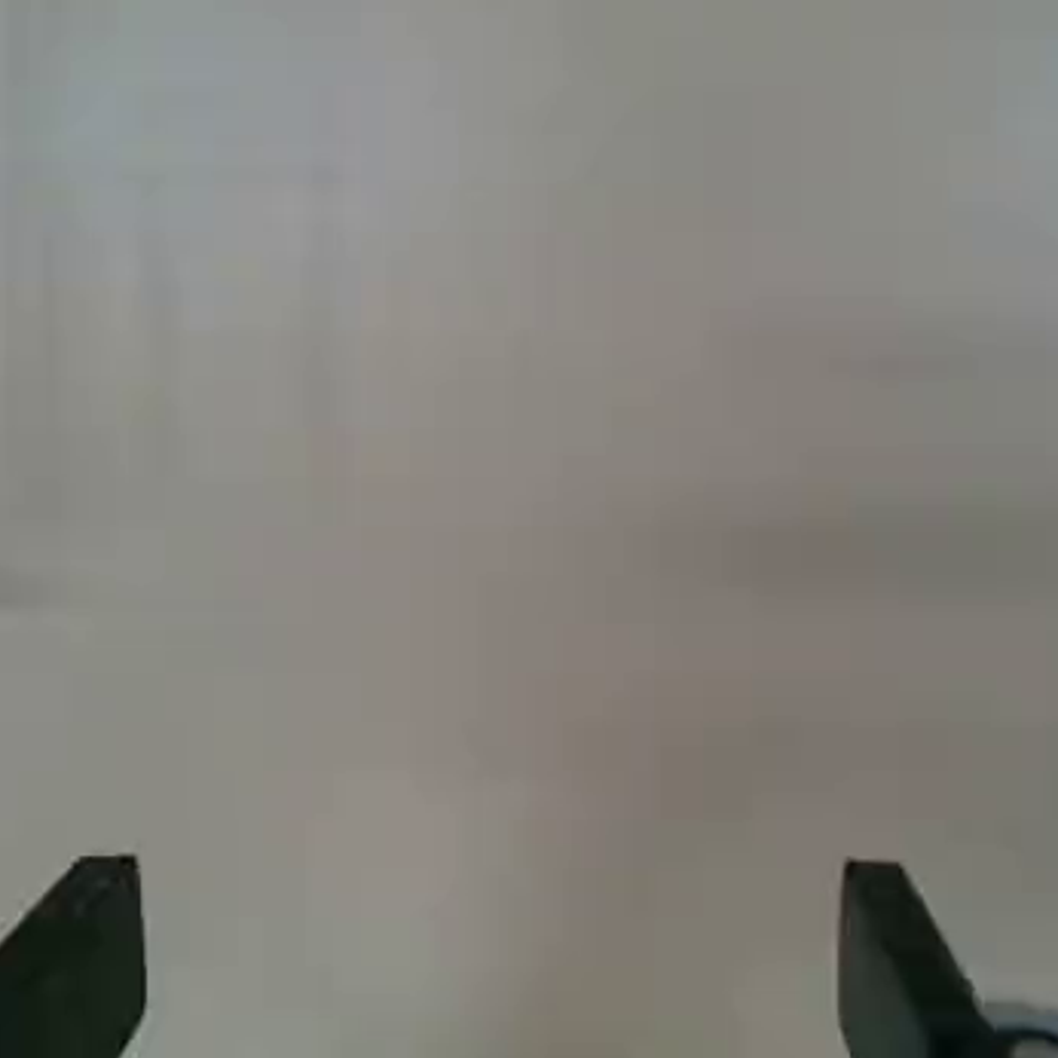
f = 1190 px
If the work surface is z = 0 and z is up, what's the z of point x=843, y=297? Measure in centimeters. 0.0 cm
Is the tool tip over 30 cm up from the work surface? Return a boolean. true
